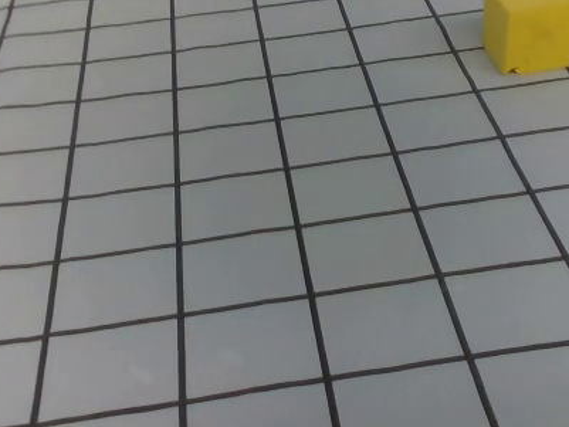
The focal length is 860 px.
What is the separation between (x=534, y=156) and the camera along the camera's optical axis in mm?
380

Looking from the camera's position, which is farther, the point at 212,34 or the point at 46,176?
the point at 212,34

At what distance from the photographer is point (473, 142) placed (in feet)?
1.291

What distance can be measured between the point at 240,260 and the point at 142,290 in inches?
1.57

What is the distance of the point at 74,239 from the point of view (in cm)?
36.6

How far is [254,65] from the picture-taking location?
0.467m

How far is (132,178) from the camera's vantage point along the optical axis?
397 mm

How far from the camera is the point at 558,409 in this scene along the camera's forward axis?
275 millimetres

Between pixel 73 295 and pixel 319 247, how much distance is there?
9.8cm

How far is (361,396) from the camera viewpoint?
0.939 ft

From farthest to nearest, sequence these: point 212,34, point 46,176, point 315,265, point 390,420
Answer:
point 212,34 → point 46,176 → point 315,265 → point 390,420

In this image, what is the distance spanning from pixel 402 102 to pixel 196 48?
0.427ft

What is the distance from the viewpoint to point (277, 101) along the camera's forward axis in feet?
1.432

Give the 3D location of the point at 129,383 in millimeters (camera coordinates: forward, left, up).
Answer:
(301, 53, -59)

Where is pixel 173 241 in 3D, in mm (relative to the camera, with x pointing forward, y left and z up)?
(358, 46, -12)

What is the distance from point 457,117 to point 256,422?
19.5 cm

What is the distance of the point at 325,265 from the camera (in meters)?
0.338

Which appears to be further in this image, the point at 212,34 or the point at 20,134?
the point at 212,34

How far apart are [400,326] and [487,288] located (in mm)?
38

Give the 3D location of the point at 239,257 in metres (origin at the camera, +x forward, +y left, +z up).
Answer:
(0.346, 0.018, -0.018)

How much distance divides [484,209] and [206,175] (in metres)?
0.125

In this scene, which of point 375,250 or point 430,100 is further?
point 430,100

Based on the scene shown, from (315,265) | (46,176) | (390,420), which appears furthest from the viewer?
(46,176)
